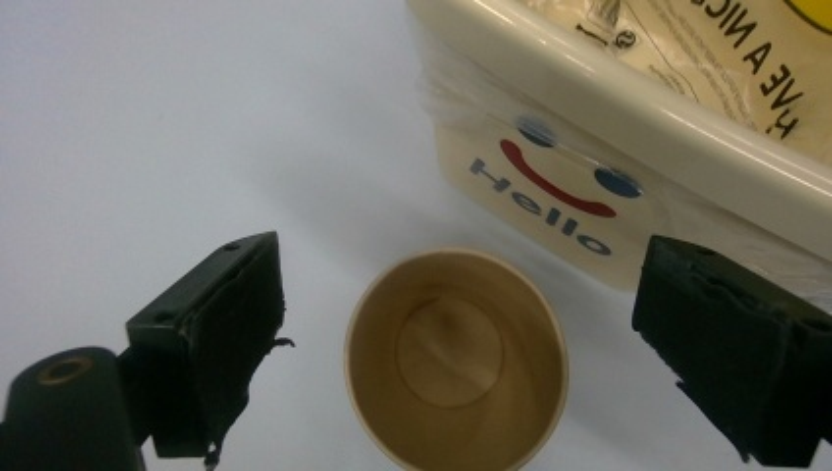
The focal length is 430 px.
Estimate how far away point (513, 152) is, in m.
0.15
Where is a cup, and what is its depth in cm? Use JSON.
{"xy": [458, 367], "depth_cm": 21.3}
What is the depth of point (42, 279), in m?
0.24
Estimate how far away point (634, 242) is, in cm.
15.1
